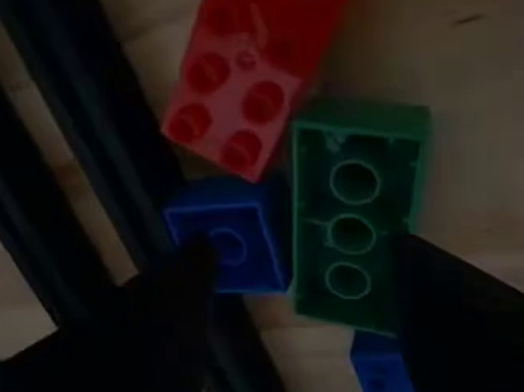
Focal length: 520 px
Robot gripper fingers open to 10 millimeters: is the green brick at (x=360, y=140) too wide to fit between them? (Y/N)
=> Y
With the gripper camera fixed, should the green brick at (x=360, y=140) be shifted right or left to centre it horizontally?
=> left
